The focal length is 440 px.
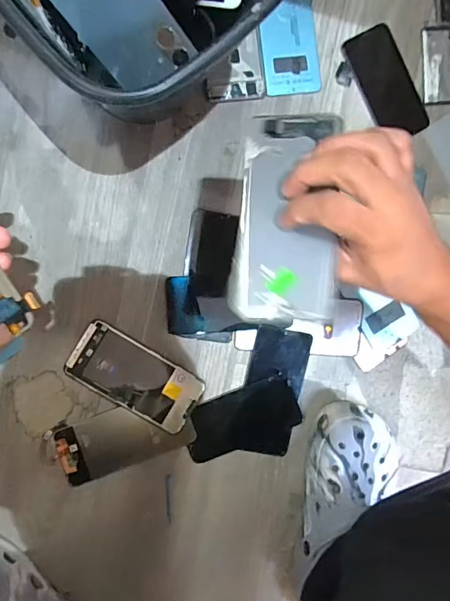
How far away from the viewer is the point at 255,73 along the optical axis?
0.533m

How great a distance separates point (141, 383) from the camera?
0.523m

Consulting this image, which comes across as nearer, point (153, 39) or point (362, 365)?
point (153, 39)

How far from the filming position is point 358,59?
1.823 feet

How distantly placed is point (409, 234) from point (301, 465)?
357 mm

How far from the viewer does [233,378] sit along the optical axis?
1.795 ft

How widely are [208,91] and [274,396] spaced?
37.4 cm

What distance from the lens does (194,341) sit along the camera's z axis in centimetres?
53.8

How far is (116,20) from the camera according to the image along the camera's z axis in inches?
15.31

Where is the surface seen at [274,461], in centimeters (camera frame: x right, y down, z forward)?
(6.3, 20.4, 55.9)

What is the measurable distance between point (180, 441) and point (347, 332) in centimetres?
24.6

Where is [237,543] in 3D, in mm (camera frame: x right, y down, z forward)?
(16, 309, 563)

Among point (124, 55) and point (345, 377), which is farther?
point (345, 377)

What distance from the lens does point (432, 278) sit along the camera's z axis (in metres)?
0.323

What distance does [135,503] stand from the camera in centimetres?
53.1

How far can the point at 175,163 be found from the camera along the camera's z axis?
52.7cm

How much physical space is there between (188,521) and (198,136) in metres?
0.471

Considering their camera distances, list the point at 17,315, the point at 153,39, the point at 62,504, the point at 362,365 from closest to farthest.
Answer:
the point at 17,315
the point at 153,39
the point at 62,504
the point at 362,365

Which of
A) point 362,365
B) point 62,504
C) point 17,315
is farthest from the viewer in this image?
point 362,365

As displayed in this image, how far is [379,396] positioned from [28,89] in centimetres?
56.4

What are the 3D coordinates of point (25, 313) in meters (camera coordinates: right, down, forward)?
(-0.131, 0.009, 0.288)

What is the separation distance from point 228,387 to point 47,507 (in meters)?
0.252

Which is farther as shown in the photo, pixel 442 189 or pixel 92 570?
pixel 442 189
